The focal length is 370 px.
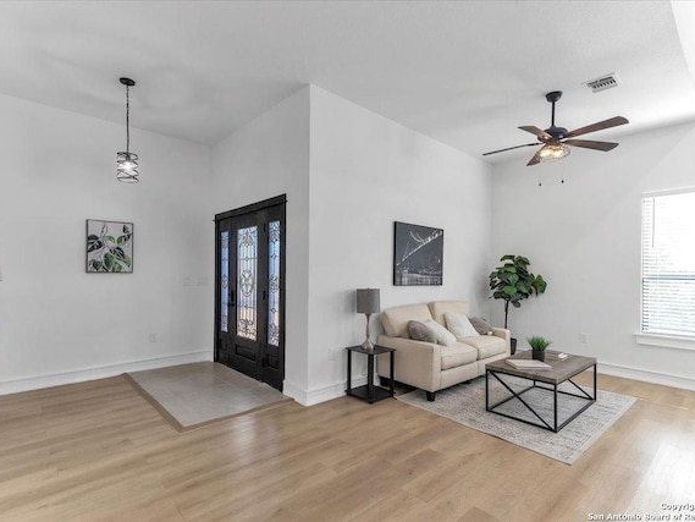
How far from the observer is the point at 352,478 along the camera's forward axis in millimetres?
2451

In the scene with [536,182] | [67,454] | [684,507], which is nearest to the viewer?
[684,507]

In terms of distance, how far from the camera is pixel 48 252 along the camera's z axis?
423 centimetres

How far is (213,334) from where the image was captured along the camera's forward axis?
218 inches

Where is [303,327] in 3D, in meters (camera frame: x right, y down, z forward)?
(-0.46, 0.69, 3.84)

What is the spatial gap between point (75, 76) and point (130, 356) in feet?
10.8

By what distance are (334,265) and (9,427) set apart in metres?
3.21

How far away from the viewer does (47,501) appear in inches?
84.3

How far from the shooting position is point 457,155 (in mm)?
5788

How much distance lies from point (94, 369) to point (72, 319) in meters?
0.67

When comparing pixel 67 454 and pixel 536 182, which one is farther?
pixel 536 182

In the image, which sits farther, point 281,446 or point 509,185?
point 509,185

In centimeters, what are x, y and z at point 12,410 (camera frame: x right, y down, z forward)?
(-322, 143, 348)

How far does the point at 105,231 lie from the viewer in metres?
4.63

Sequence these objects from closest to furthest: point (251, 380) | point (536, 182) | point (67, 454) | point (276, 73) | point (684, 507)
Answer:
point (684, 507) → point (67, 454) → point (276, 73) → point (251, 380) → point (536, 182)

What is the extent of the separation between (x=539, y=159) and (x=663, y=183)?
2.09m

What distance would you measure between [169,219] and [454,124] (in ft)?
13.5

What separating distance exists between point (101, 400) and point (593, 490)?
170 inches

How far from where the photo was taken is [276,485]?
2351mm

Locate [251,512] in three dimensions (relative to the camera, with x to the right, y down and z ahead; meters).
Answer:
(-0.55, 1.43, 2.09)

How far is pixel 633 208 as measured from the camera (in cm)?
505

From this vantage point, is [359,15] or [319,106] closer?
[359,15]

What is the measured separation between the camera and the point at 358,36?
301 cm
